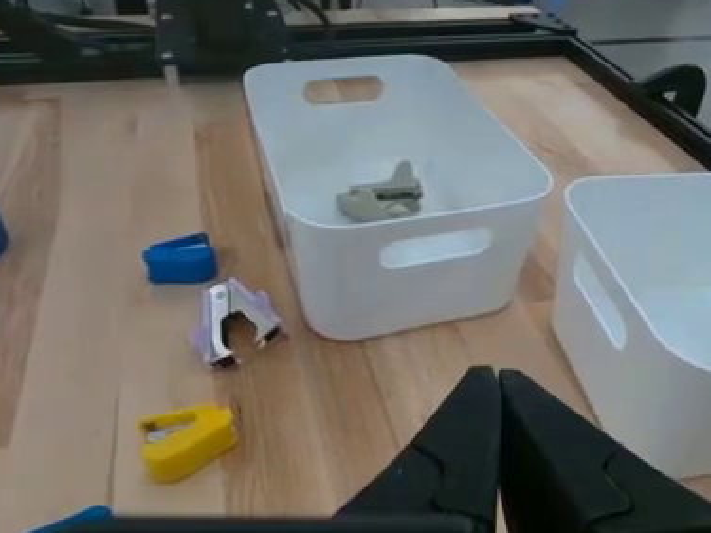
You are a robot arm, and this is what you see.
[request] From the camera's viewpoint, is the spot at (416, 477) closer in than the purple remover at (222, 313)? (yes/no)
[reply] yes
